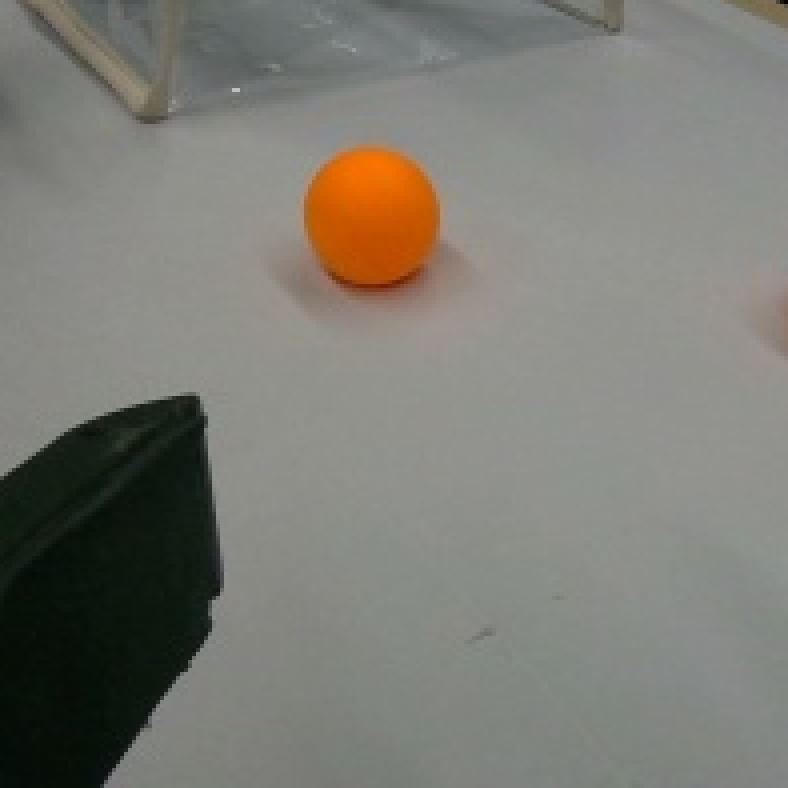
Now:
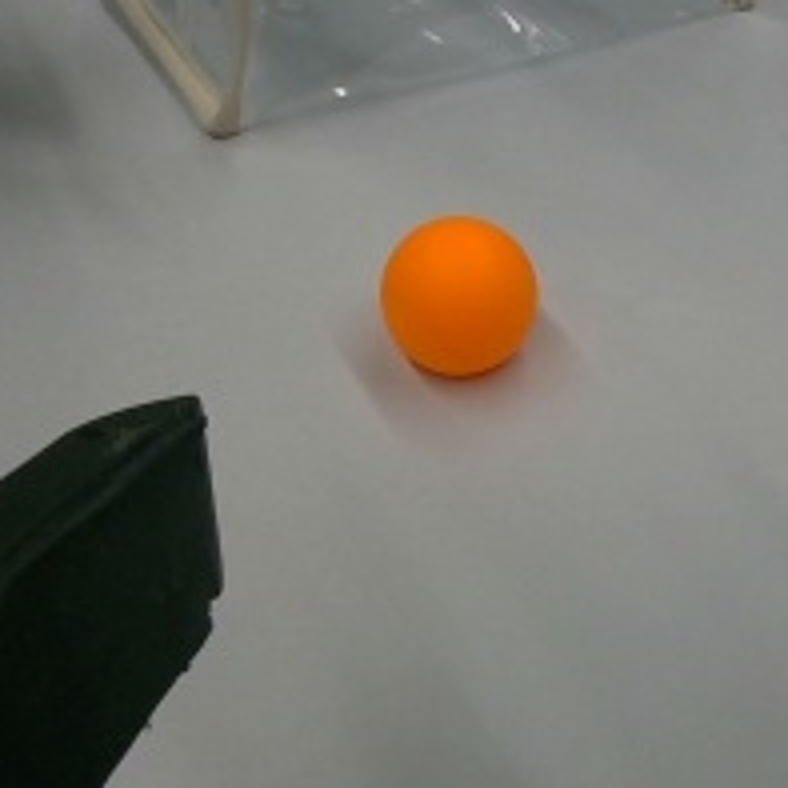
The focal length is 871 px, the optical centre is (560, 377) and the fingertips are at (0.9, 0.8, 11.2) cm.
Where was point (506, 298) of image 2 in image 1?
[414, 214]
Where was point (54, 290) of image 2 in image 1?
[1, 236]
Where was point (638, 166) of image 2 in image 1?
[525, 141]
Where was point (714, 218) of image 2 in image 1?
[591, 177]
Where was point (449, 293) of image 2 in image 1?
[365, 205]
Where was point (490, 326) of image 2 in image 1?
[400, 237]
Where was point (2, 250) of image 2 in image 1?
out of view
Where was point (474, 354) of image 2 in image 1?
[387, 261]
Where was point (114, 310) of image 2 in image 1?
[59, 251]
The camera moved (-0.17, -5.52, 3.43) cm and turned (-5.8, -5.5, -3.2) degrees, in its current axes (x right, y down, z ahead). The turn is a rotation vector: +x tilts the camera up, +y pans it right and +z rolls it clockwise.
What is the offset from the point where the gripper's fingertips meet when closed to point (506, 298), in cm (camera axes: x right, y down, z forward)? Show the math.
In image 1: (414, 214)
Lens distortion: small
Corrected for the turn = (414, 214) rotated by (5.8, 5.5, 3.2) degrees = (508, 117)
Shift in y = 117 - 298 = -181 px
Pixels from centre = 117 - 377 = -260 px
Depth = (focal length * move down - pixels from centre * move ahead) / shift = (871 * (-5.52) - (-260) * 3.43) / (-181) = (-4807.92 - (-891.8)) / (-181) = -3916.12 / (-181) = 21.6 cm
Right of the camera = (x - centre x) * depth / focal length = (506 - 560) * 21.6 / 871 = -1.3 cm
Down from the camera = (y - centre y) * depth / focal length = (298 - 377) * 21.6 / 871 = -2.0 cm
Offset = (right, down, depth) - fingertips = (-1.3, -2.0, 21.6) - (0.9, 0.8, 11.2) = (-2.2, -2.8, 10.4) cm
If I closed now, would that point be between the fingertips? no
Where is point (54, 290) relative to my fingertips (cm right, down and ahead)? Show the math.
In image 1: (1, 236)
Lens distortion: small
Corrected for the turn = (1, 236) rotated by (5.8, 5.5, 3.2) degrees = (112, 126)
Shift in y = 126 - 290 = -164 px
Pixels from centre = 126 - 377 = -251 px
Depth = (focal length * move down - pixels from centre * move ahead) / shift = (871 * (-5.52) - (-251) * 3.43) / (-164) = (-4807.92 - (-860.93)) / (-164) = -3946.99 / (-164) = 24.1 cm
Right of the camera = (x - centre x) * depth / focal length = (54 - 560) * 24.1 / 871 = -14.0 cm
Down from the camera = (y - centre y) * depth / focal length = (290 - 377) * 24.1 / 871 = -2.4 cm
Offset = (right, down, depth) - fingertips = (-14.0, -2.4, 24.1) - (0.9, 0.8, 11.2) = (-14.9, -3.2, 12.9) cm
If I closed now, would that point be between the fingertips? no
